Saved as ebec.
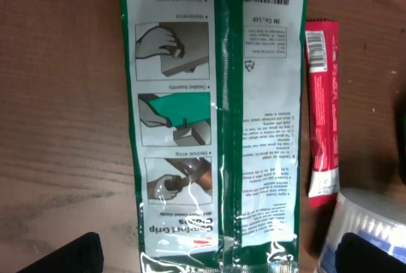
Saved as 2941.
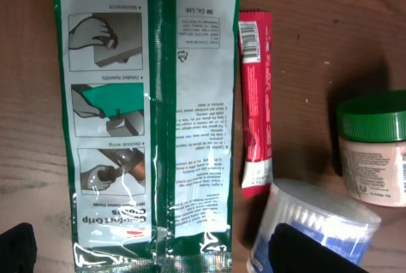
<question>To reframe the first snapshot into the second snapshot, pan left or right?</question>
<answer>Right</answer>
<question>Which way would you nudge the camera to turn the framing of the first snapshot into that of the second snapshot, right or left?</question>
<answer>Right</answer>
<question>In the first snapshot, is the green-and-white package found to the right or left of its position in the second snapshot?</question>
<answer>Right</answer>
